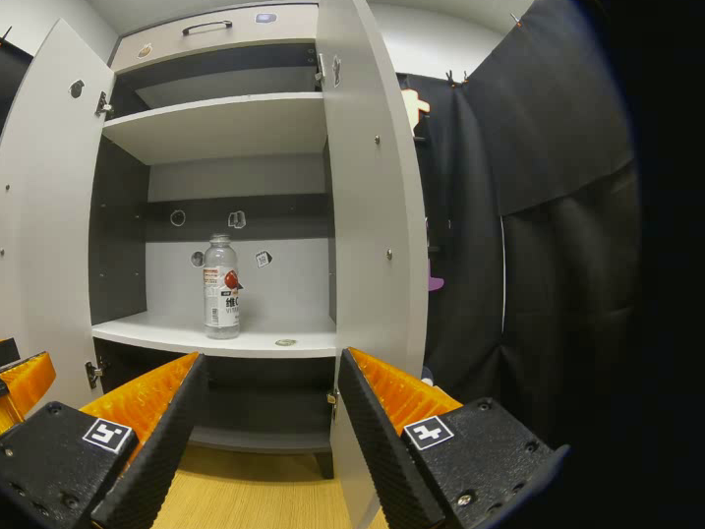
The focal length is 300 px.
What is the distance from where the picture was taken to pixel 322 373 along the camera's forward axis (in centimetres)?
70.5

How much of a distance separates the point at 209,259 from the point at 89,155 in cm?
36.0

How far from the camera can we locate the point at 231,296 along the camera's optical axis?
48.5 centimetres

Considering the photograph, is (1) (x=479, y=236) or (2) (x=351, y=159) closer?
(2) (x=351, y=159)

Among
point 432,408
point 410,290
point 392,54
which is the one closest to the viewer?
point 432,408

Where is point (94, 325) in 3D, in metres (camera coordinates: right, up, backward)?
(-0.503, -0.156, -0.418)

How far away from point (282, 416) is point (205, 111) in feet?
2.27

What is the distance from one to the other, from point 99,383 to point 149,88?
81.7 cm

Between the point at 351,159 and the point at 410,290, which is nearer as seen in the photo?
the point at 410,290

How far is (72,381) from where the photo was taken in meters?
0.31

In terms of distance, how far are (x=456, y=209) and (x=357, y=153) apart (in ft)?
2.95

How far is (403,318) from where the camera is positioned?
0.609 feet

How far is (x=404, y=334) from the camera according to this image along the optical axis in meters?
0.18

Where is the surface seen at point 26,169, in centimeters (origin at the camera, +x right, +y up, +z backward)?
(-45.9, 16.3, -19.8)

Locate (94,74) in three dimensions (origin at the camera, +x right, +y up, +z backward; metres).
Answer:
(-0.476, 0.457, -0.288)

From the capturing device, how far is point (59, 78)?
7.49 inches

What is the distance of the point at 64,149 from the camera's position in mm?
283

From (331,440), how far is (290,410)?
0.16 m

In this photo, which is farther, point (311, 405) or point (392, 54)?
point (392, 54)

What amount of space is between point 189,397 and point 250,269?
63.7cm

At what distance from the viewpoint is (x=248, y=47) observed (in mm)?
420

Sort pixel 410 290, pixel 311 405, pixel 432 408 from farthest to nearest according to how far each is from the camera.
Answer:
pixel 311 405, pixel 410 290, pixel 432 408

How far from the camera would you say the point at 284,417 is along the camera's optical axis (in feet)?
1.65
